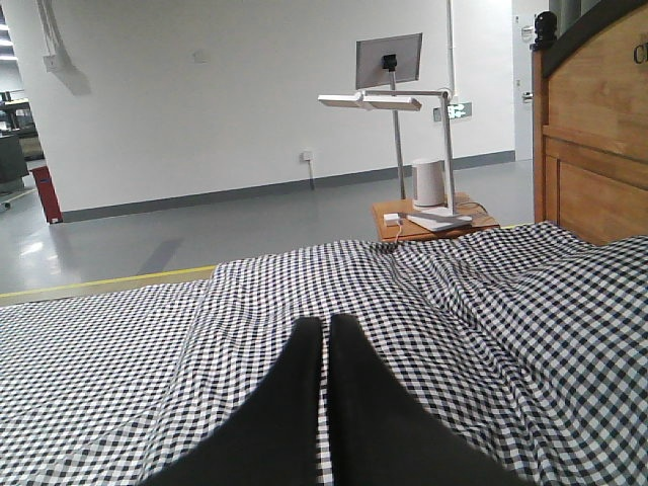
Give the depth of the wooden headboard at (x=592, y=132) relative to the camera. Round it.
1.2 meters.
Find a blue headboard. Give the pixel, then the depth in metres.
No blue headboard in view, so I can't say.
